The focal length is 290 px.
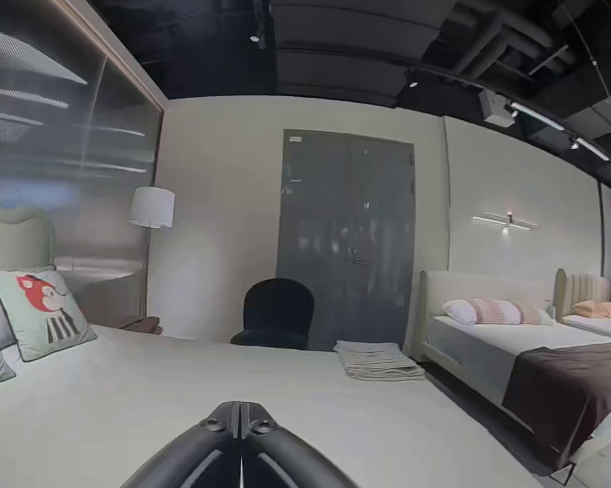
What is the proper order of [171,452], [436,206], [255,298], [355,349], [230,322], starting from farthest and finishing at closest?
[436,206] > [230,322] > [255,298] > [355,349] > [171,452]

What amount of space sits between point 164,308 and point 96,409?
2.353 metres

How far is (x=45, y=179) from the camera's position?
1.218 metres

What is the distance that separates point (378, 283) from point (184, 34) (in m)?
3.750

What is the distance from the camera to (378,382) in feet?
3.091

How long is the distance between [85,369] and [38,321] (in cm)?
29.6

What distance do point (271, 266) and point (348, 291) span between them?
818 millimetres

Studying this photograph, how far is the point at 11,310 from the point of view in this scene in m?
0.643

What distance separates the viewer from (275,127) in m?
2.941

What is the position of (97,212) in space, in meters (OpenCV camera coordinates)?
(-1.566, -0.293, 1.817)

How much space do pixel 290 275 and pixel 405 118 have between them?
2225mm

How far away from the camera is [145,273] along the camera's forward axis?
102.74 inches

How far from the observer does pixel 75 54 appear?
128.9 cm

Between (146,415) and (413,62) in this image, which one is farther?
(413,62)

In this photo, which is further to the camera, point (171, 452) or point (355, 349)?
point (355, 349)

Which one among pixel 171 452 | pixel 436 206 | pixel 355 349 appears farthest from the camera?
pixel 436 206

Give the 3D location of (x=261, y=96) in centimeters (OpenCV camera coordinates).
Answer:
(-41.8, -165.2, 295.4)

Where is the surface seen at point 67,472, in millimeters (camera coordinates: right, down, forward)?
(-397, 394, 265)

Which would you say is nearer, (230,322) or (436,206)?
(230,322)

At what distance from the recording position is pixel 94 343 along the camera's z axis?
0.936m

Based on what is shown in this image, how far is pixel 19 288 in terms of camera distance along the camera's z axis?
27.92 inches

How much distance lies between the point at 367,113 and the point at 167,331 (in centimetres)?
321.0

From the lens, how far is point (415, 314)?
2940 millimetres
